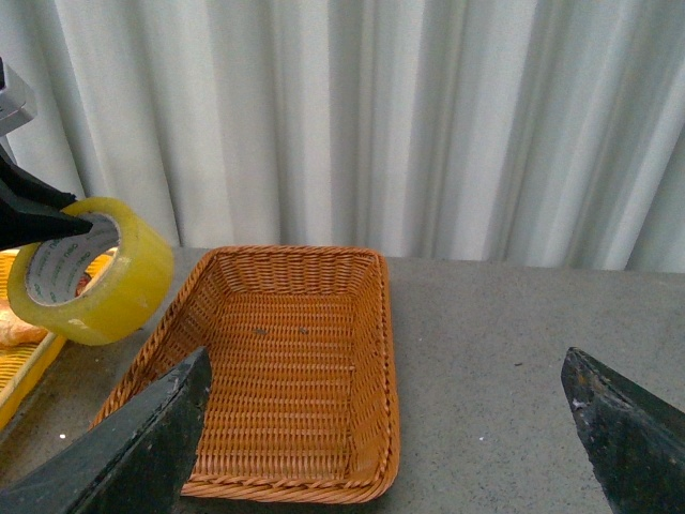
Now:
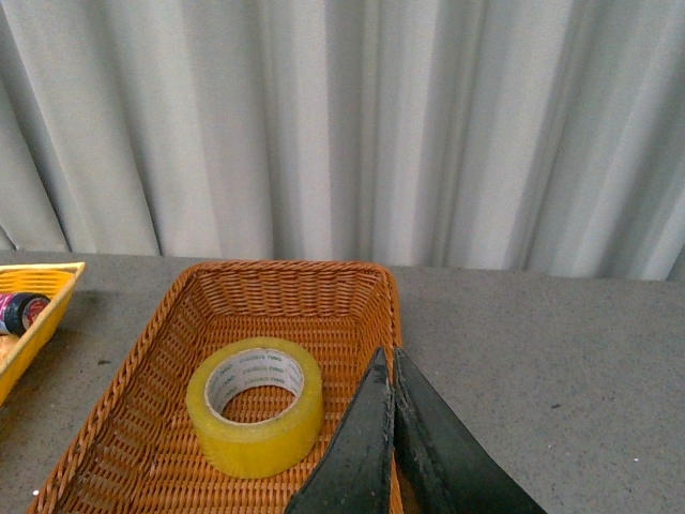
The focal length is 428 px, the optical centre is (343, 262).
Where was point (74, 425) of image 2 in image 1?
[116, 375]
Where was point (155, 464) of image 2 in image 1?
hidden
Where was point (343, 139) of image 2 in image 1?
[342, 144]
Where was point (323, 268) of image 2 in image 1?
[325, 252]
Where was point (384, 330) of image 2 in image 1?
[376, 299]
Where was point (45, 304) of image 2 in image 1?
[88, 280]
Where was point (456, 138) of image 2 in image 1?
[440, 144]
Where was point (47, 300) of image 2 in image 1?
[90, 277]
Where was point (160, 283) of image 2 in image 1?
[181, 267]
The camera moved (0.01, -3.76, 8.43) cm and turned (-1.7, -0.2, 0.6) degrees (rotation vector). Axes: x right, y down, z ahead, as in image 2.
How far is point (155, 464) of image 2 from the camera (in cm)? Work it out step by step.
Match in image 1: hidden, so can't triangulate
Depth by eye ≈ 34.7 cm
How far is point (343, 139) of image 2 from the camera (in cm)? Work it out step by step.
Match in image 1: (342, 144)
Lens distortion: small
Corrected for the turn = (342, 144) rotated by (1.7, 0.2, -0.6) degrees = (342, 130)
Shift in y = 130 - 139 = -9 px, too small to triangulate
Depth by eye ≈ 54.5 cm
